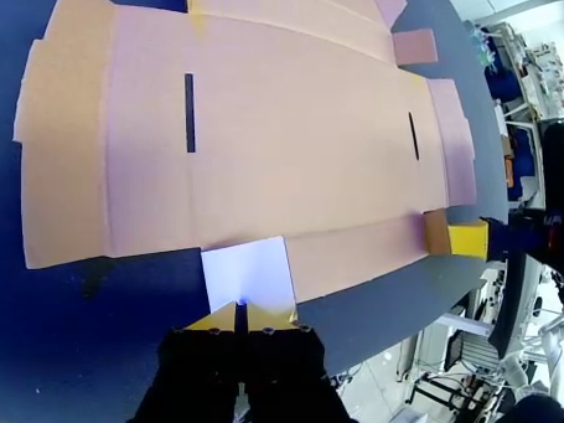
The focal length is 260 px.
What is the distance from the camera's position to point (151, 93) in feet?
0.350

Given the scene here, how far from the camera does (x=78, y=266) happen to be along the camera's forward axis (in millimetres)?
91

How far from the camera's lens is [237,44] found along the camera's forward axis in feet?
0.424

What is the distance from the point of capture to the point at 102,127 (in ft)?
0.311

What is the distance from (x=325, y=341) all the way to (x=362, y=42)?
233mm

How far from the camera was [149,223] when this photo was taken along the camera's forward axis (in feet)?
0.350

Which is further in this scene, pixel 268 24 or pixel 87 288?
pixel 268 24

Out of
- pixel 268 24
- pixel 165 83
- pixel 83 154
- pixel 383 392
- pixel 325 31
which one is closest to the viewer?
pixel 83 154

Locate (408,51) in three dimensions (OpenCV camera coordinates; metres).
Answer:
(0.126, -0.147, 0.193)

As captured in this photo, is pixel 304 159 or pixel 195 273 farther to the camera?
pixel 304 159

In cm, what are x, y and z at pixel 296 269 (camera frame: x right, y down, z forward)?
(0.9, 3.2, 14.4)

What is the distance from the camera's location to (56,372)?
0.257 ft

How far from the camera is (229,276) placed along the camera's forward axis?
0.389ft

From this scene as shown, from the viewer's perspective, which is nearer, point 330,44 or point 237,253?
point 237,253

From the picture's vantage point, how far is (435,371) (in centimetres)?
127.0

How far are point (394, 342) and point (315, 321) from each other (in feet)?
0.349

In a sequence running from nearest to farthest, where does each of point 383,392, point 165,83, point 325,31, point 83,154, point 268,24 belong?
point 83,154
point 165,83
point 268,24
point 325,31
point 383,392

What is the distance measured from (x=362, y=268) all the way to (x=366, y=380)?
1.592 metres

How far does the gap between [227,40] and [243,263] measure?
0.125 meters

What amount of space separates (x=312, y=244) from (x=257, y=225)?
3.7 cm

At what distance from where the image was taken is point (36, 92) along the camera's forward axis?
6.4 cm

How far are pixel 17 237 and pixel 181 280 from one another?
0.087 m

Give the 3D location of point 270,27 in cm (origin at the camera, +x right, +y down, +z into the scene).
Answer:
(-0.3, -11.9, 14.1)
